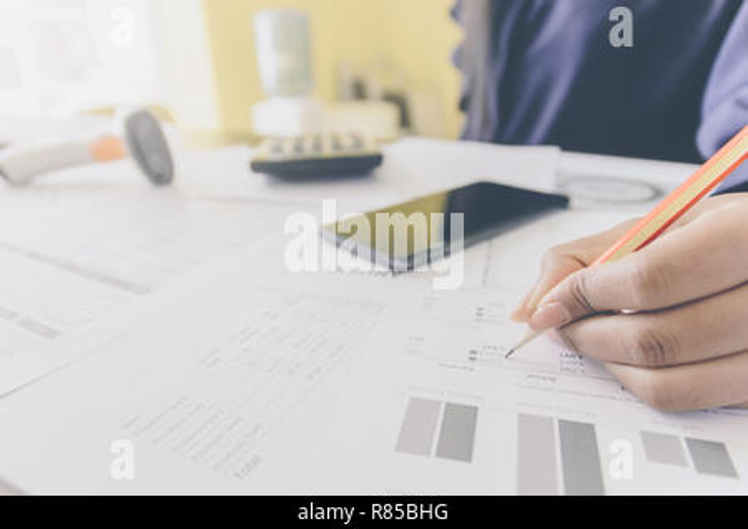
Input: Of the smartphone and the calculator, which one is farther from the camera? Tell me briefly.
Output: Farther: the calculator
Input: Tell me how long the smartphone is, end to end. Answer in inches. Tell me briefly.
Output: I'd guess 5.5 inches.
